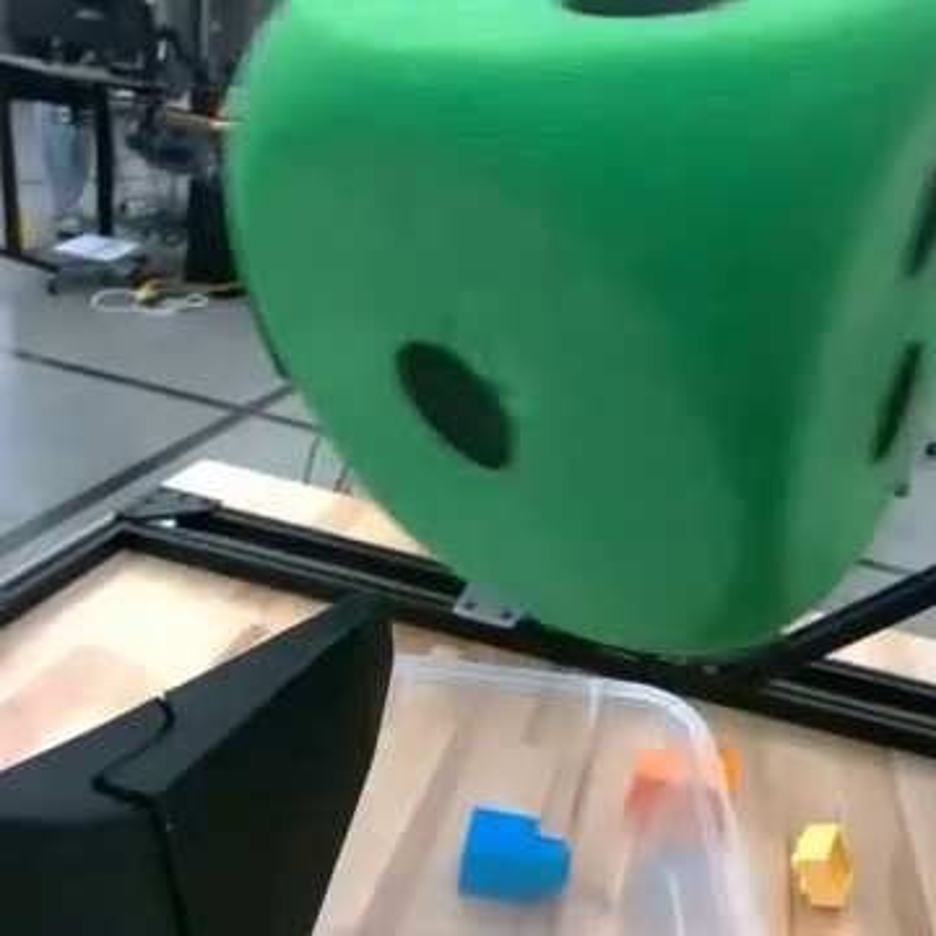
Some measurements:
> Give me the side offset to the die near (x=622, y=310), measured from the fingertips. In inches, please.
0.3 inches to the left.
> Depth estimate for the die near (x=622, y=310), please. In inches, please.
3.1 inches.
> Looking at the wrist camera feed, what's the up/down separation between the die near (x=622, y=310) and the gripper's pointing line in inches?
1.7 inches up.
